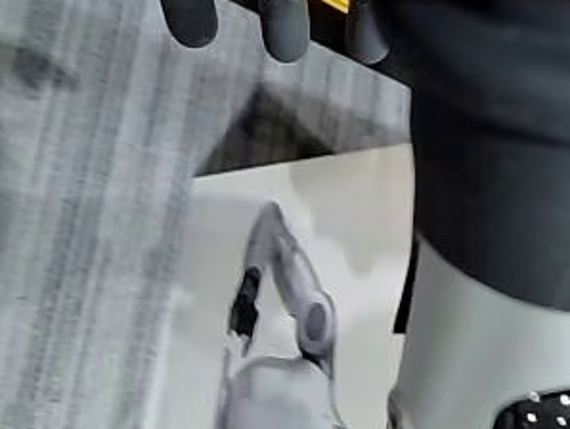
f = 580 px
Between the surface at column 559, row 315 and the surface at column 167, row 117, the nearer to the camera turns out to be the surface at column 559, row 315.
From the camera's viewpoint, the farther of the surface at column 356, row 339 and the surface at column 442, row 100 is the surface at column 356, row 339.
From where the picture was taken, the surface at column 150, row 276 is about 0.657 m away.
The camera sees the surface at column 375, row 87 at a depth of 0.797 m.
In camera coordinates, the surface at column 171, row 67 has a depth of 0.678 m.
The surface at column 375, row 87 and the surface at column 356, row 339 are 0.532 m apart.
